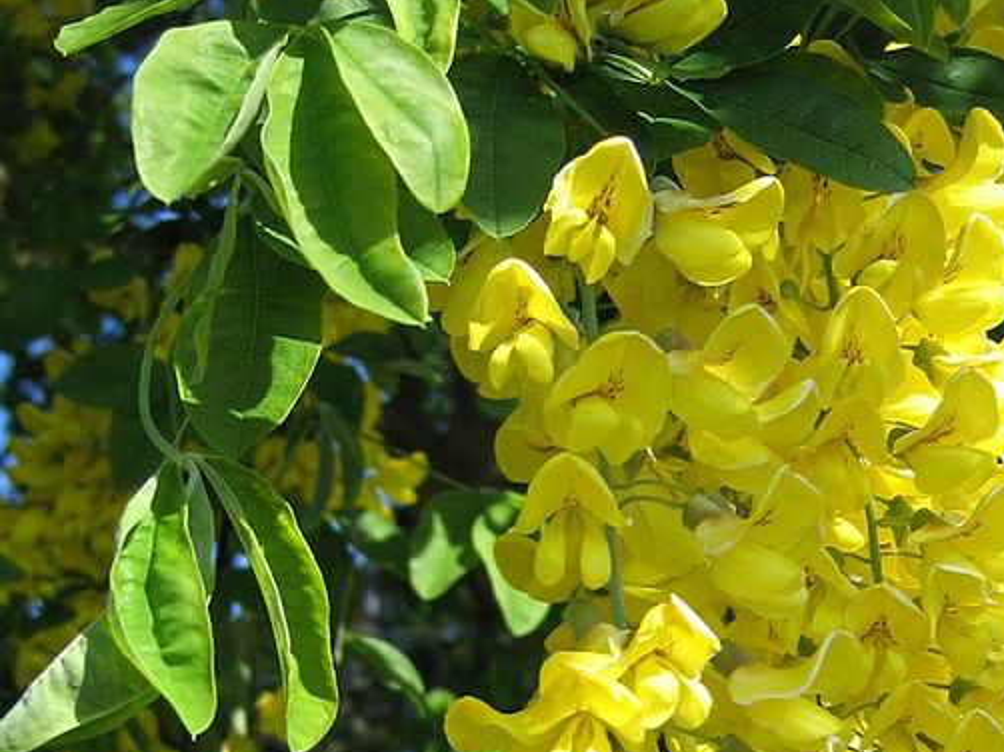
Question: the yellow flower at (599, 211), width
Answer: 15 mm.

